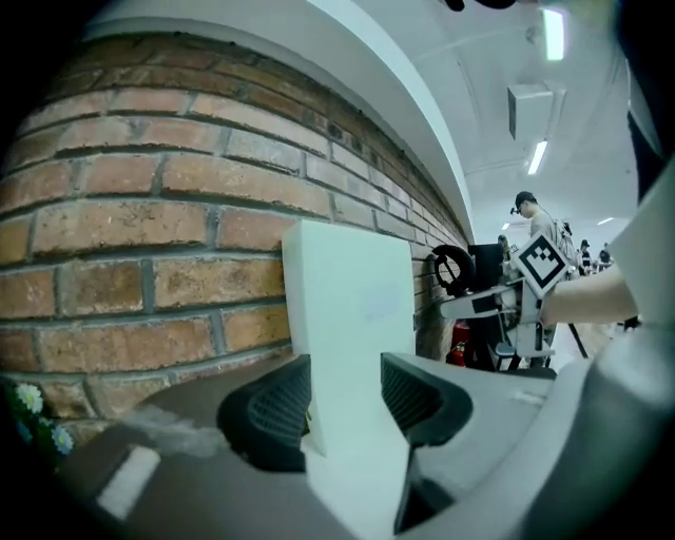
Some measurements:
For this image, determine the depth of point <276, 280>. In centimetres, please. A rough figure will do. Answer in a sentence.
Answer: From where the picture was taken, point <276, 280> is about 19 centimetres away.
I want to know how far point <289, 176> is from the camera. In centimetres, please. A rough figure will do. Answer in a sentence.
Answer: The z-distance from the camera to point <289, 176> is 20 centimetres.
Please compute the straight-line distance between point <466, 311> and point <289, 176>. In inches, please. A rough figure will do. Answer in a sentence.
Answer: The distance from point <466, 311> to point <289, 176> is 12 inches.
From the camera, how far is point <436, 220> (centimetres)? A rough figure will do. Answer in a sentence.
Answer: The z-distance from the camera to point <436, 220> is 74 centimetres.
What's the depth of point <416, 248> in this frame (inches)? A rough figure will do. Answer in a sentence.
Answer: Point <416, 248> lies at roughly 20 inches from the camera.
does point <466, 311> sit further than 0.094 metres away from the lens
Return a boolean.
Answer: True
